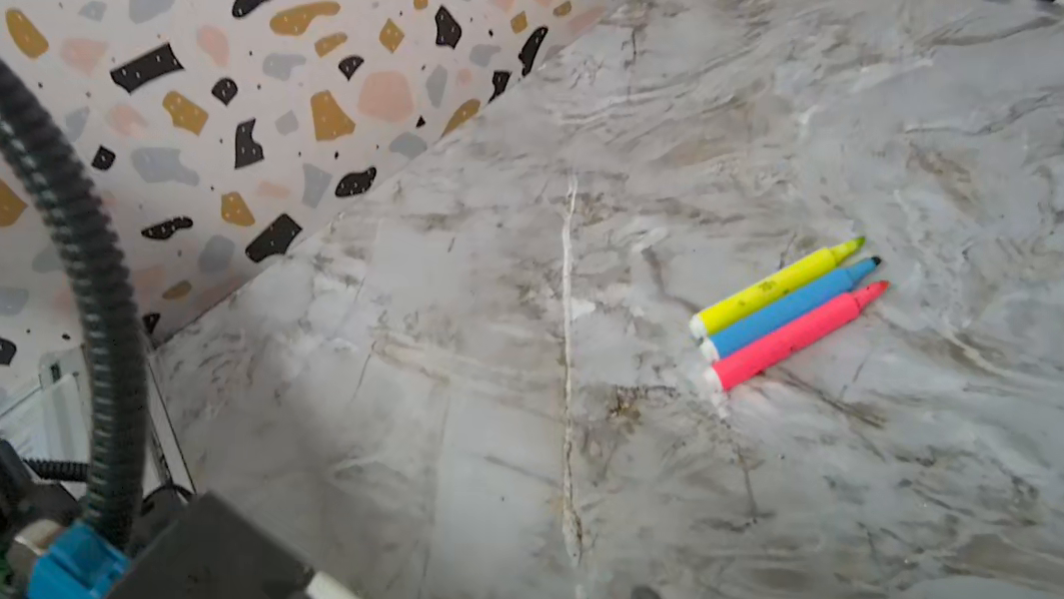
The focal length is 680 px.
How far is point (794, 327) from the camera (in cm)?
39.5
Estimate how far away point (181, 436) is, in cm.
50.4
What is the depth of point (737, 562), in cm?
33.4
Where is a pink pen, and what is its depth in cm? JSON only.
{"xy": [810, 328], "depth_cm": 39.5}
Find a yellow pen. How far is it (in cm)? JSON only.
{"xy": [823, 260], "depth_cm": 41.9}
